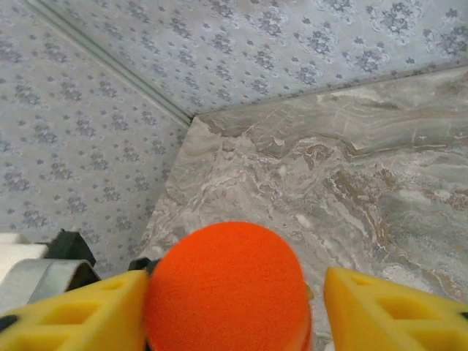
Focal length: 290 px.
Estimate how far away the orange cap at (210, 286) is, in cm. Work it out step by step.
Real span ≈ 4.6 cm
Endpoints: (148, 286), (305, 286)
Apparent span = 305 - 148 = 157 px
Distance from the camera = focal length × real span / apparent span = 290 × 4.6 / 157 = 8.5 cm
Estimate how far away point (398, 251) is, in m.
0.352
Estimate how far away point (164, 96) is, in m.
0.813
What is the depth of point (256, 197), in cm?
54.2
